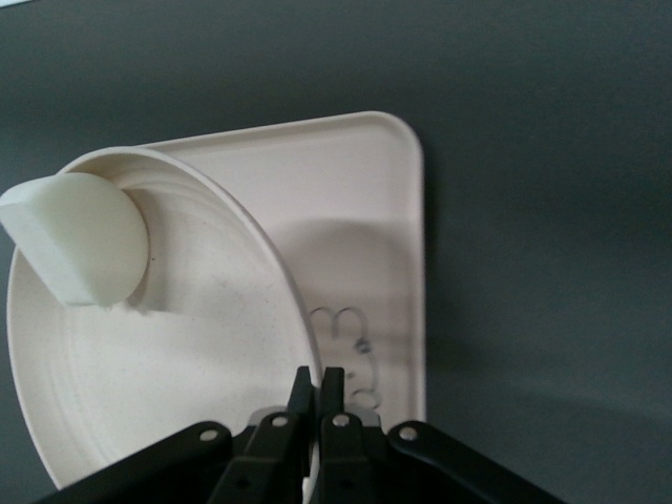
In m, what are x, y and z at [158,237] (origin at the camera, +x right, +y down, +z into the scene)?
(-0.090, -0.008, 0.203)

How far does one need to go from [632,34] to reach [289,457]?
0.266 metres

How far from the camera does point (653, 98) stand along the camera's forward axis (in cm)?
21.2

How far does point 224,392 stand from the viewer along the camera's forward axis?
19.3 centimetres

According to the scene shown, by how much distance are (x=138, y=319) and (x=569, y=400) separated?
0.772 ft

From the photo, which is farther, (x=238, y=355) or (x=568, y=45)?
(x=568, y=45)

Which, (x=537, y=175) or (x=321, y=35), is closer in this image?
(x=537, y=175)

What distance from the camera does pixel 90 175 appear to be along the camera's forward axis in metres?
0.188

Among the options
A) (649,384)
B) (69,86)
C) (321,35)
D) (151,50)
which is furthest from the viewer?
(69,86)

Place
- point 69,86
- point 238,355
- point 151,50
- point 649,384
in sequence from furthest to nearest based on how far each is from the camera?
1. point 69,86
2. point 151,50
3. point 649,384
4. point 238,355

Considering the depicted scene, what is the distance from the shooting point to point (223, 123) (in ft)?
1.012

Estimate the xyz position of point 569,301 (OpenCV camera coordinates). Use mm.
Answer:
(127, 27, 222)

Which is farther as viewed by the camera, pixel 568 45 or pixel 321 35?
pixel 321 35

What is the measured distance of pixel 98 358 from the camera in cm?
22.1

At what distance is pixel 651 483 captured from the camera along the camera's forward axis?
0.207 metres

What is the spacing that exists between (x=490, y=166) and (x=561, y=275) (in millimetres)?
74

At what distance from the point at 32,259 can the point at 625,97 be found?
12.04 inches

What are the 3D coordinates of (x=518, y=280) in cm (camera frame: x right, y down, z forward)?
(10.3, 1.6, 23.2)

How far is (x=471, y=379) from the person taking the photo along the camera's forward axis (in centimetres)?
23.9

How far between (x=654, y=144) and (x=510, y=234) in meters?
0.084

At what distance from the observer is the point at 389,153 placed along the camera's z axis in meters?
0.258

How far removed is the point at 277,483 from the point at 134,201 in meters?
0.165

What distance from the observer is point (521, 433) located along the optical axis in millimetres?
228
